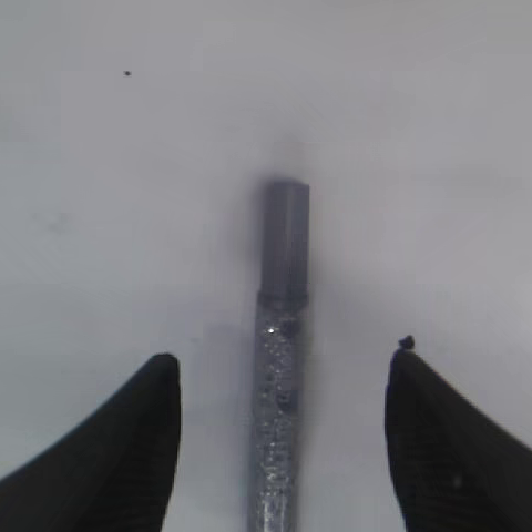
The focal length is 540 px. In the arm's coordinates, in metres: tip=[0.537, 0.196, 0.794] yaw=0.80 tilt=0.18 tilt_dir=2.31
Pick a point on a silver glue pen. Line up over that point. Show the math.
Silver glue pen: at (280, 377)
Spot straight below the gripper: (284, 372)
Error right in the image: about -0.001 m
Error up in the image: about -0.002 m
Image right, in the arm's axes = (cos(yaw), sin(yaw)) = (cos(0.80), sin(0.80)) = (0.697, 0.717)
Image up, in the arm's axes = (-sin(yaw), cos(yaw)) = (-0.717, 0.697)
Move = error right * image right + error up * image up = -0.001 * (0.697, 0.717) + (-0.002) * (-0.717, 0.697) = (0.001, -0.002) m
Target = tip + move = (0.537, 0.196) + (0.001, -0.002) = (0.538, 0.194) m
Distance to move = sqrt(0.001^2 + (-0.002)^2) = 0.002 m
Lined up to begin with (within 0.02 m)? 0.002 < 0.02, so yes
